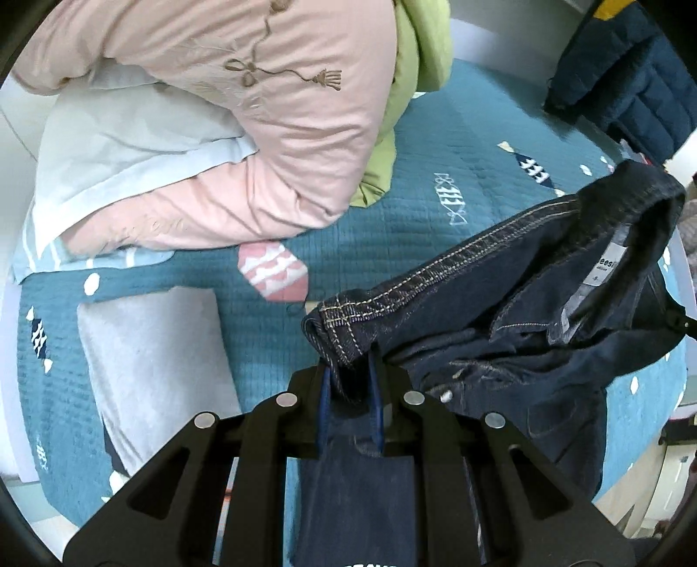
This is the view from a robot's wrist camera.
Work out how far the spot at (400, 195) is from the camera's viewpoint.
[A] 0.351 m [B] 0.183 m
A

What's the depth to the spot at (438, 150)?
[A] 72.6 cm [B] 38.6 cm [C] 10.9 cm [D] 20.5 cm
B

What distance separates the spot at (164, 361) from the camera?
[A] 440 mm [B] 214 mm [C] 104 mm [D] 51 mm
B

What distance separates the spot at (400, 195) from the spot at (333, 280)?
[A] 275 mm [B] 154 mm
B

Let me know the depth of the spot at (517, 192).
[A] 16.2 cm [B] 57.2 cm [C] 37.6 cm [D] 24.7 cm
C

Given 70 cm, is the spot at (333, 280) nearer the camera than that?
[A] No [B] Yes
B

